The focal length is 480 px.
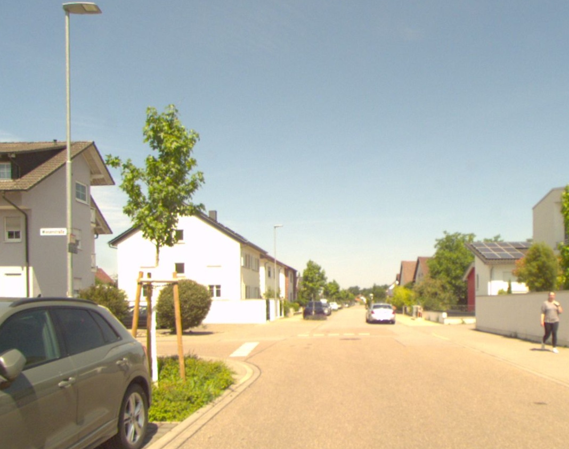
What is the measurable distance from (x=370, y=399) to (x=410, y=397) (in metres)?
0.70

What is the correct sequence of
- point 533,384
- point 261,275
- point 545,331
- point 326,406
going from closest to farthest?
point 326,406 < point 533,384 < point 545,331 < point 261,275

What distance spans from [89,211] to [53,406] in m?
29.7

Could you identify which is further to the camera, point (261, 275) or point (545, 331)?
point (261, 275)

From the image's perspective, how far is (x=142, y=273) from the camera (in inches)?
1694

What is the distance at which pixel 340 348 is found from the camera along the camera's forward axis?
15.6m

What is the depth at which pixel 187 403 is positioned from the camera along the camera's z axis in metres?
6.93

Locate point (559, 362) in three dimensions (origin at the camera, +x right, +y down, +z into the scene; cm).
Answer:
(707, 347, 1124)

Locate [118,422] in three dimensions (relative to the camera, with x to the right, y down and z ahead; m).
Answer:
(-1.49, 1.81, 4.39)

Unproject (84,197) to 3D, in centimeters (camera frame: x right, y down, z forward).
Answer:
(-1174, -132, 3174)

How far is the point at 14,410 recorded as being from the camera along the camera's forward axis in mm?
3247

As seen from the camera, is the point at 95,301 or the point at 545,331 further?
the point at 95,301

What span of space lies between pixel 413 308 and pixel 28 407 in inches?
1778

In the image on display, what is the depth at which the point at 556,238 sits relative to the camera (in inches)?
936

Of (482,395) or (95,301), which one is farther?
(95,301)

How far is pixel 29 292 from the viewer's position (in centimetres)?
2551

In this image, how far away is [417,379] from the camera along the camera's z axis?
9173mm

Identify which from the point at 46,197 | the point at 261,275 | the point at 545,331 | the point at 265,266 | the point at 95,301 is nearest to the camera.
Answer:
the point at 545,331

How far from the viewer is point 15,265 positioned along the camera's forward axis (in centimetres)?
2594

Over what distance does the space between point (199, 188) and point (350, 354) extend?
795cm

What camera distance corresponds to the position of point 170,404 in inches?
266

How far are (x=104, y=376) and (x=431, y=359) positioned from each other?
9734 millimetres

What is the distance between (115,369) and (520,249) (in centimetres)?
3784
